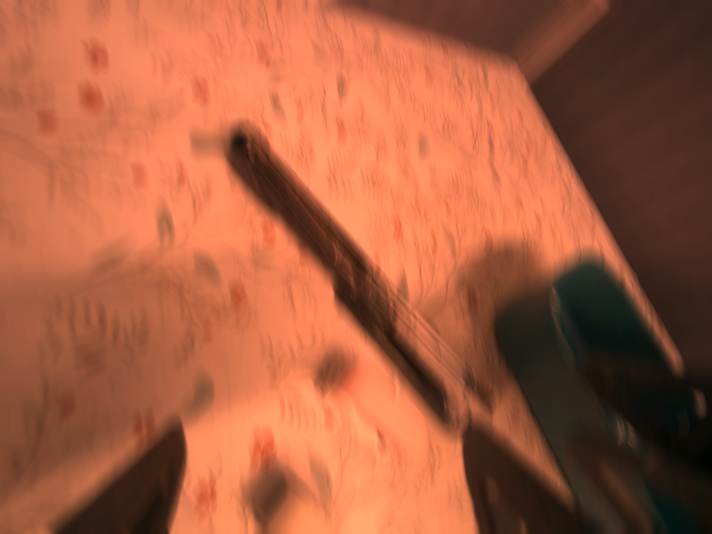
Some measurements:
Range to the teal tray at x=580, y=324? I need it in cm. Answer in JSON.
{"value_cm": 35.9}
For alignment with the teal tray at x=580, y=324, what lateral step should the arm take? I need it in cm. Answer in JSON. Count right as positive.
{"right_cm": 31.2}
